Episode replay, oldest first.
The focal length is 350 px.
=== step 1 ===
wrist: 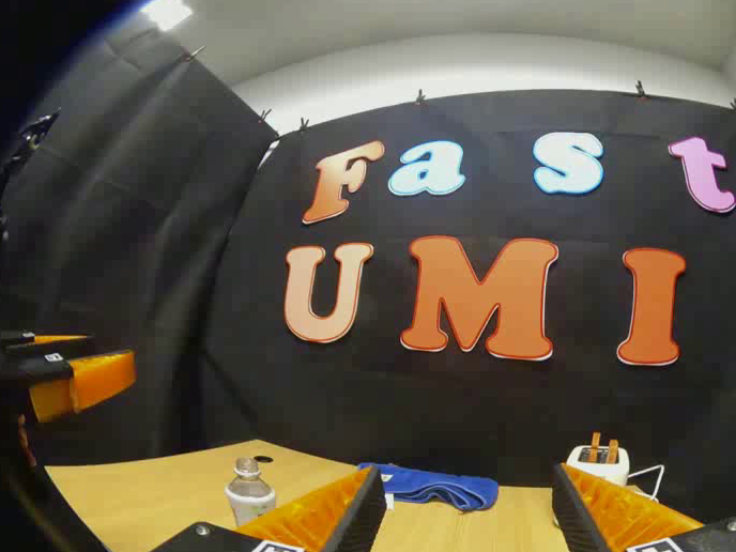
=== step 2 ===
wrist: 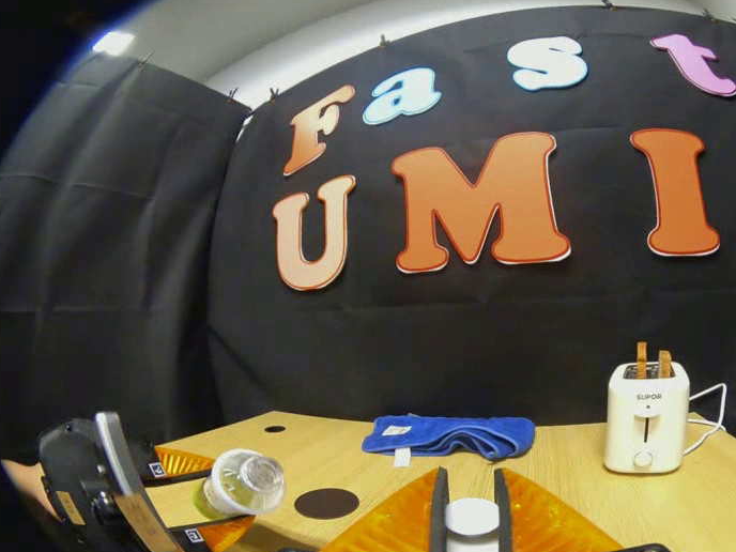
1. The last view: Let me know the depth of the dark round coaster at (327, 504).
371 millimeters
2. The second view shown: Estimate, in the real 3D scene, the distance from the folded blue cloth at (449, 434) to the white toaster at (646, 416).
331 millimeters
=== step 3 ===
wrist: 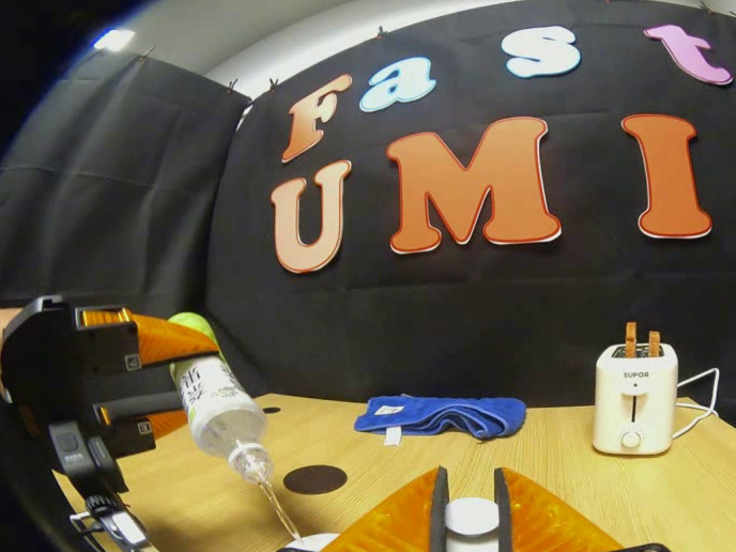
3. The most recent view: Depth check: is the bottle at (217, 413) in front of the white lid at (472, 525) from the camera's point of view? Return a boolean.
false
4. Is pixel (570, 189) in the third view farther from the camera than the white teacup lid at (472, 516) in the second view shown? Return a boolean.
true
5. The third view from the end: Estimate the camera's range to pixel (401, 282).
841 millimeters
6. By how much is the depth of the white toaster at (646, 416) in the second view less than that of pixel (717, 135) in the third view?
66 millimeters
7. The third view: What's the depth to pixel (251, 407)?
200 millimeters
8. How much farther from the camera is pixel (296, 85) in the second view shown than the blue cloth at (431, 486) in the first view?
670 millimeters
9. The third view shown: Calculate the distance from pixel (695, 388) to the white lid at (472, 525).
604 millimeters
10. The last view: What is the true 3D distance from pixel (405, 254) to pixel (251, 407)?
548 millimeters
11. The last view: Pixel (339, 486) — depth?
374 millimeters
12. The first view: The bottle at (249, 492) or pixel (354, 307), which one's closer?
the bottle at (249, 492)
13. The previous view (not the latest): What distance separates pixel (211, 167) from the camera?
1232 millimeters
